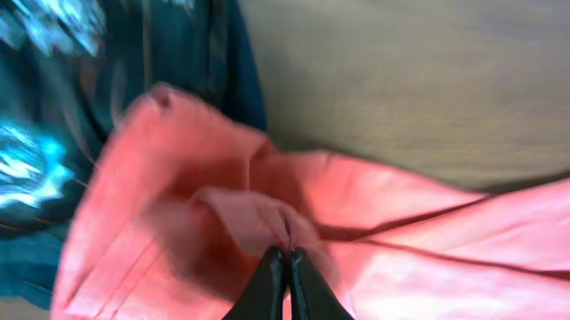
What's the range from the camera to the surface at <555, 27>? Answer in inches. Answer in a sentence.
Along the camera's viewing axis, the surface at <555, 27> is 10.4in out.
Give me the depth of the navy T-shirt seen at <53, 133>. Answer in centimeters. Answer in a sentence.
The navy T-shirt seen at <53, 133> is at a depth of 11.5cm.
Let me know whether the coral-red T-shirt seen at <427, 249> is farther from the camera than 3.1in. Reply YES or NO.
YES.
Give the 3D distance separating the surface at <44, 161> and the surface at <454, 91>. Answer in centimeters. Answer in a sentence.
In the real scene, the surface at <44, 161> and the surface at <454, 91> are separated by 27.7cm, point to point.
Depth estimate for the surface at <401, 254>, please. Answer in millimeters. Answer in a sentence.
The estimated depth of the surface at <401, 254> from the camera is 189mm.
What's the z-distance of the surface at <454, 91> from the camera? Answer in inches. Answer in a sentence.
From the lens, the surface at <454, 91> is about 9.5in away.
